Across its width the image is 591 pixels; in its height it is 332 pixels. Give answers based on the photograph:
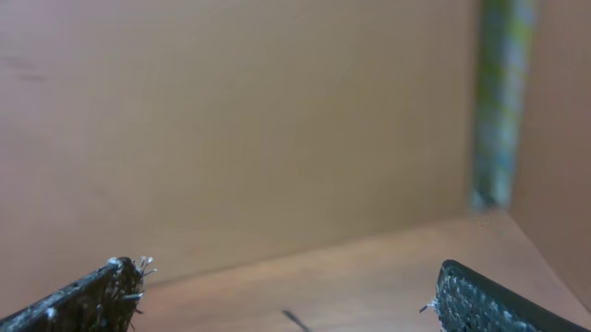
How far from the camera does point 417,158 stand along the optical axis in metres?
0.532

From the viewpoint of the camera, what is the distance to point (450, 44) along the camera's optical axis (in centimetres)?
41.7

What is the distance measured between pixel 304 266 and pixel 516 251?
400 mm

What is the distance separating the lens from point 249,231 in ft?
2.095

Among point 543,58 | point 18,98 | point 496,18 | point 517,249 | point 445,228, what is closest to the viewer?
point 543,58

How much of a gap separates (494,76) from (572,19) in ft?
0.436

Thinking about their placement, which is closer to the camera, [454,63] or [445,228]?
[454,63]

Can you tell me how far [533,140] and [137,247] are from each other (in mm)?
777

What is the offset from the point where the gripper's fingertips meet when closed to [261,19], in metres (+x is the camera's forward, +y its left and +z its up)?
(0.303, 0.041, 0.228)

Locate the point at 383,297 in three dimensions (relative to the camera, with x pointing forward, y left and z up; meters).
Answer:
(0.544, -0.166, -0.243)

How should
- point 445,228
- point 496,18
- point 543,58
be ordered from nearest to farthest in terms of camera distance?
point 543,58 < point 496,18 < point 445,228

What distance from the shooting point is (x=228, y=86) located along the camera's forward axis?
451 mm

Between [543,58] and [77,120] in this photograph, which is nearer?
[543,58]

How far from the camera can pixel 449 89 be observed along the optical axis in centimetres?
45.5

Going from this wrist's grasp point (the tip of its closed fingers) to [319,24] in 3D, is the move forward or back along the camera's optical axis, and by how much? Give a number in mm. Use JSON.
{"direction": "forward", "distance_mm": 306}

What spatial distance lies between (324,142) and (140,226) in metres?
0.427

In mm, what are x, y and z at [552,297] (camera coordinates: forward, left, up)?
(460, -402, -206)

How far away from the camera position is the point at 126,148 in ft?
1.688

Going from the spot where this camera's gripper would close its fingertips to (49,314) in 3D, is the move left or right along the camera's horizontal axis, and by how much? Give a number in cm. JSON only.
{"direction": "left", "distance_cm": 4.9}

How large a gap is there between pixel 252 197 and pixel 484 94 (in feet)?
1.423

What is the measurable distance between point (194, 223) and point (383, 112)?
0.432m

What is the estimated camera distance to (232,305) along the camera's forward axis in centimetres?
63.6

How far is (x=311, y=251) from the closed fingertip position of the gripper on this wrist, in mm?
605

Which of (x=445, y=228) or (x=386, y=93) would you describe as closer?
(x=386, y=93)

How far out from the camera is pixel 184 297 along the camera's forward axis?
69.4cm

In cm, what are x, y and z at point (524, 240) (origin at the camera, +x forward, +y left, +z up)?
(54.0, -42.1, -13.8)

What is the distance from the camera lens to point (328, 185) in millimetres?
567
